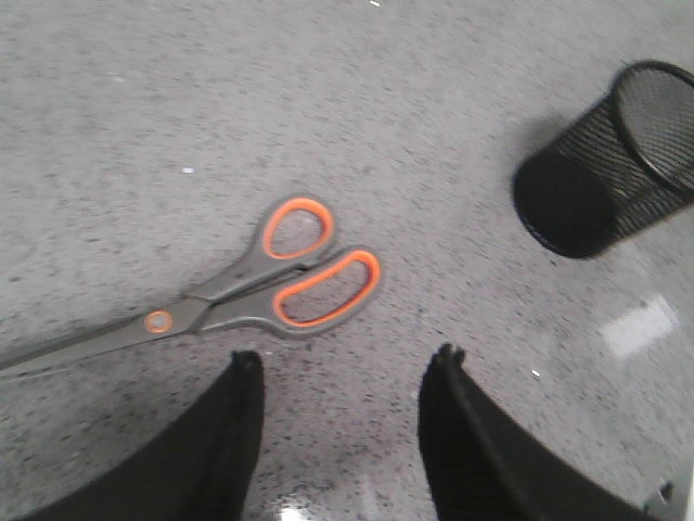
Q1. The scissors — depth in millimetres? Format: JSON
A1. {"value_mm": 273}

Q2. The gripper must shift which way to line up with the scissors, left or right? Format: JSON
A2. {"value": "left"}

